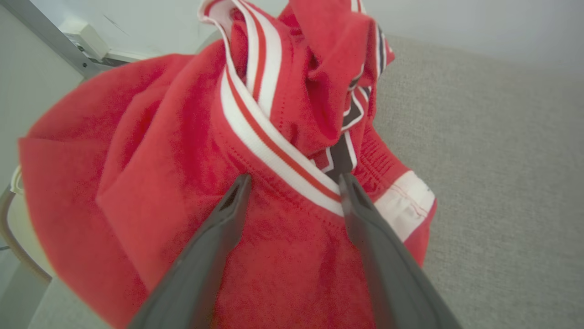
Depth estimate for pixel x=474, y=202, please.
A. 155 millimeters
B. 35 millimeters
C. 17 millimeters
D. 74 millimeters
A.
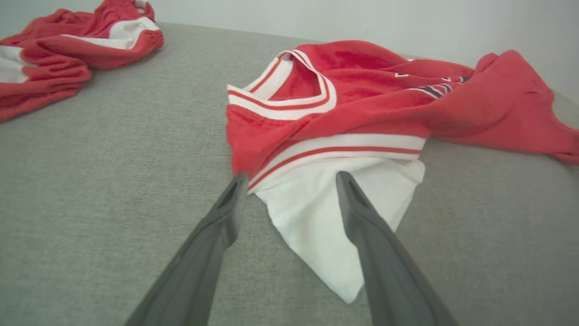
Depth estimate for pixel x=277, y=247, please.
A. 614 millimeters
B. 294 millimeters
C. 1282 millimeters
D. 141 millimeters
D.
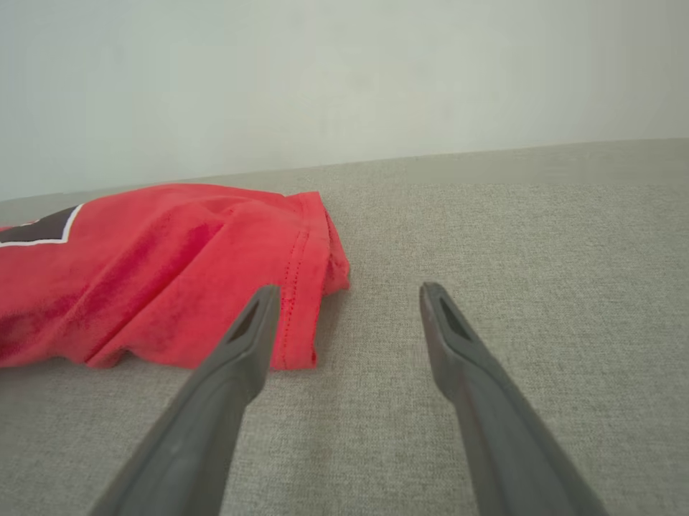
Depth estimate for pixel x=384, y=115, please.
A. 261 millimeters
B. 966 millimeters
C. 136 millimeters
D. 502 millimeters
D.
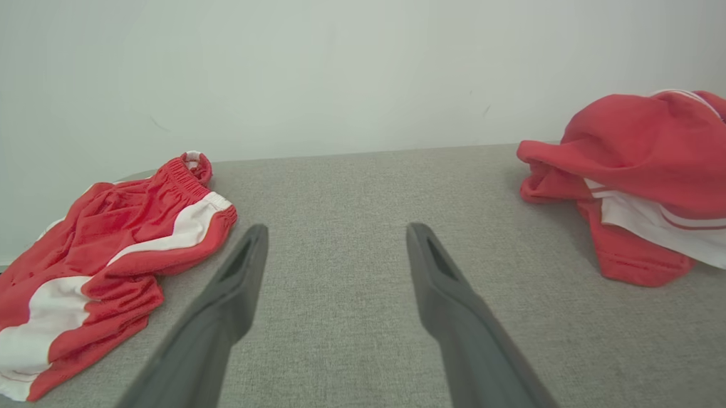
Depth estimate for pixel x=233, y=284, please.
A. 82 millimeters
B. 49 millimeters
A.
